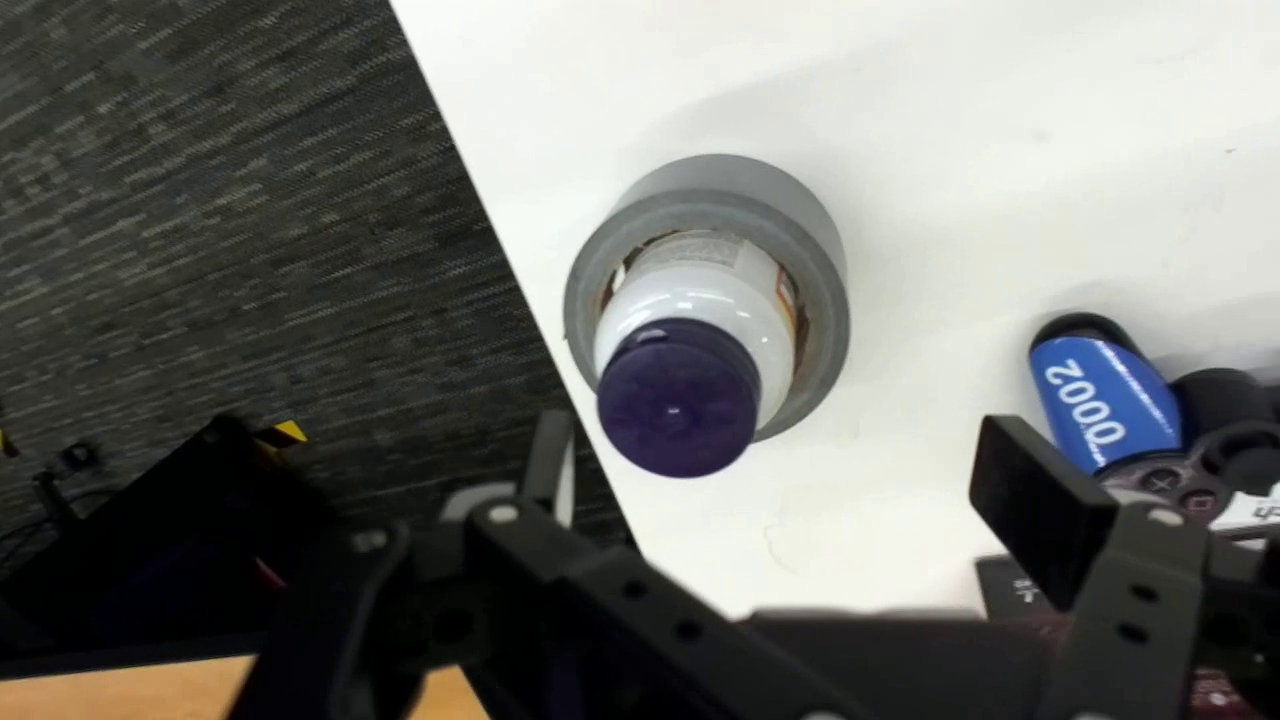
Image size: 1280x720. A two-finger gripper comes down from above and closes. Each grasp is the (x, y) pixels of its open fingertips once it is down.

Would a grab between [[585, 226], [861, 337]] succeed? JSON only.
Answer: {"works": false, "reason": "slips"}

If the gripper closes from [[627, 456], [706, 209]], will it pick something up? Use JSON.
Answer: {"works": true}

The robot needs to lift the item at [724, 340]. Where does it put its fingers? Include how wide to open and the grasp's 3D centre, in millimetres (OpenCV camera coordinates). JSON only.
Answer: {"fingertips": [[548, 358], [833, 419]], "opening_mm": 88, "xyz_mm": [14, 9, 221]}

